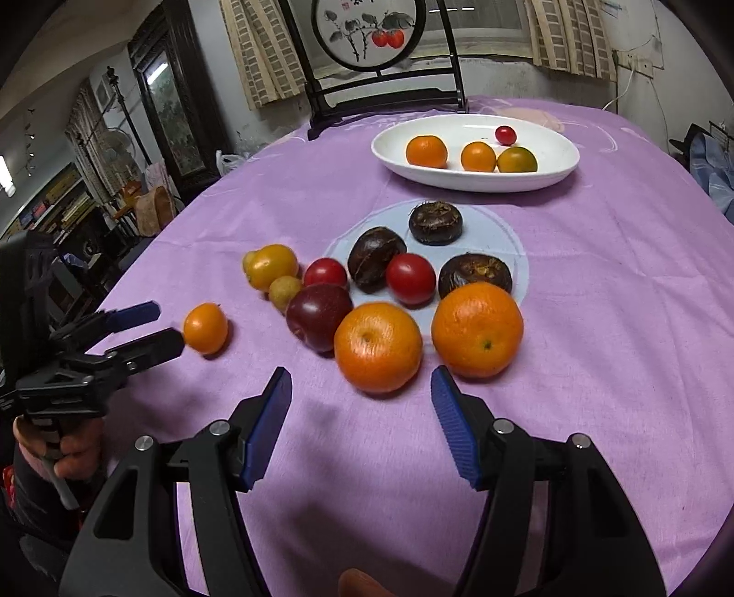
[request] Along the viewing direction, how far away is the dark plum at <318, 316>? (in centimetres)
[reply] 14.7
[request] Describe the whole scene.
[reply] A table covered with a purple cloth holds oranges, small red tomatoes, a dark red fruit and some dark brown items around a light blue plate, with a white dish of more fruit behind them. Black gripper jaws with blue pads reach in from the bottom, and another gripper held by a hand is at the left. Curtains, a dark-framed panel and a round decorative screen are in the background.
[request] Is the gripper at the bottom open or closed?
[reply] It is open.
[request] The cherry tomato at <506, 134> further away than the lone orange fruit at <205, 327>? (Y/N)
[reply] Y.
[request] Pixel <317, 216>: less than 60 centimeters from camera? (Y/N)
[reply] Y.
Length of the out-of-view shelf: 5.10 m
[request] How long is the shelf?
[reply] 5.10 m
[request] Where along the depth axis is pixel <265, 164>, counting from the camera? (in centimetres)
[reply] 47.5
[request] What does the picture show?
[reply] It shows a gripper facing an assortment of fruit on a table with a purple cloth.
